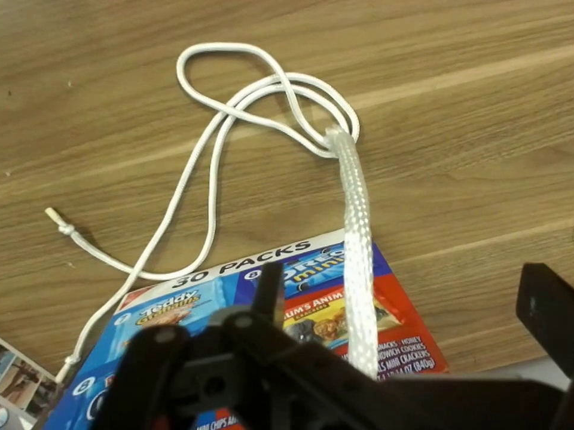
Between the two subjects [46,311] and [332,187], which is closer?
[332,187]

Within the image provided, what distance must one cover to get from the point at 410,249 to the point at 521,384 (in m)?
0.335

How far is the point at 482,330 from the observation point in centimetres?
45.0

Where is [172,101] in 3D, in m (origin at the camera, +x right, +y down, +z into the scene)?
(-0.094, -0.094, 0.372)

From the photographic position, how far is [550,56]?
0.359 m

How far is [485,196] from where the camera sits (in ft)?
1.315

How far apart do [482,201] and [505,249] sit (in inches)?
2.34

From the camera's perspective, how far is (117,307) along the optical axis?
1.316 feet

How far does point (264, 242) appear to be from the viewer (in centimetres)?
41.4

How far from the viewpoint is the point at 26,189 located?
0.395m

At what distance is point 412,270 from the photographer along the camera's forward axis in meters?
0.426

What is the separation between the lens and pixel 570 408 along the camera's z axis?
2.82 inches

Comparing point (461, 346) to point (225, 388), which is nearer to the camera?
point (225, 388)

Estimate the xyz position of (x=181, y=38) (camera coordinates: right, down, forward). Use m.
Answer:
(-0.083, -0.140, 0.356)

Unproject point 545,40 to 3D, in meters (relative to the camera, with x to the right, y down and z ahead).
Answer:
(0.217, -0.147, 0.355)

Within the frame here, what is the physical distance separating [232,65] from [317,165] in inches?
4.30

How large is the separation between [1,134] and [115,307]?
0.582ft

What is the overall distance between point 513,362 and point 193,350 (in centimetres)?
46.3

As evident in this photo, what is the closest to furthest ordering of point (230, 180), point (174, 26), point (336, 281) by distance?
point (336, 281) < point (174, 26) < point (230, 180)

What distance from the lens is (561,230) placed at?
412 millimetres

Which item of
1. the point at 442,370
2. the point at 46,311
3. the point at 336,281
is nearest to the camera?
the point at 442,370

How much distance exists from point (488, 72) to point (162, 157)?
288 mm

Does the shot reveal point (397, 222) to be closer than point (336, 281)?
No
